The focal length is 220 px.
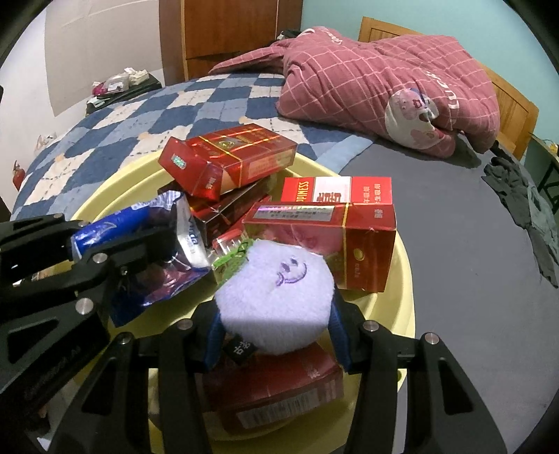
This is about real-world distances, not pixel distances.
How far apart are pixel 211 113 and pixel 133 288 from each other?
365 millimetres

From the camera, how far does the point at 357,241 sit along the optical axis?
0.103 metres

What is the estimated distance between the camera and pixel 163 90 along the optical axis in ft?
1.498

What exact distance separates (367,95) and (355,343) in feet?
1.070

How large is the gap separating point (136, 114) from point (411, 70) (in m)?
0.546

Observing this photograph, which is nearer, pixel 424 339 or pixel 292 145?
pixel 424 339

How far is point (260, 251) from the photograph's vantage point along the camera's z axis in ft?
0.345

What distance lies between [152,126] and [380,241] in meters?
0.400

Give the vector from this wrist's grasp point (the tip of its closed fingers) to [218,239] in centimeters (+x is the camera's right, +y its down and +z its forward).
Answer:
(-3.8, -3.1, 0.4)

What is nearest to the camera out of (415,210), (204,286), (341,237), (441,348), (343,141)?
(441,348)

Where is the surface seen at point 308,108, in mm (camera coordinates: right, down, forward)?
(52, -201, 306)

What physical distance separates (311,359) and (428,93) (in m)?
0.372

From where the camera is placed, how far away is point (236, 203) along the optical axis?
13.8 cm

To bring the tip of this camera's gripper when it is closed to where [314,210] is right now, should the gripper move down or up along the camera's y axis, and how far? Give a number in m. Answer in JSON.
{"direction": "up", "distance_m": 0.048}

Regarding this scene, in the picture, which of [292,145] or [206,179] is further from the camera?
[292,145]

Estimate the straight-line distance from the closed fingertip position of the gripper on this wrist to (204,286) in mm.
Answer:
55

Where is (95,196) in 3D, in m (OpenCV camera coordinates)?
(-0.153, -0.030, 0.132)

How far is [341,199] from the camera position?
5.67 inches

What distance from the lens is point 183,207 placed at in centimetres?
11.0

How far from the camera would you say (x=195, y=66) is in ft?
3.164

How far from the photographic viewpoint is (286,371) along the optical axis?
74 millimetres

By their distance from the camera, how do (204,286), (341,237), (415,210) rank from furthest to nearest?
(415,210)
(204,286)
(341,237)

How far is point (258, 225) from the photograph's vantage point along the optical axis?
118 mm

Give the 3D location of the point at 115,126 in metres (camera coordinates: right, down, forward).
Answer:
(-0.333, -0.217, 0.312)

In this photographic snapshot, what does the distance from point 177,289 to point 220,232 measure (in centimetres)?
4.8

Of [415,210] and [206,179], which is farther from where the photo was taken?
[415,210]

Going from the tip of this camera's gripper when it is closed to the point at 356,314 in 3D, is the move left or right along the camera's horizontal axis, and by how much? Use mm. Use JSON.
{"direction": "right", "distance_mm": 34}
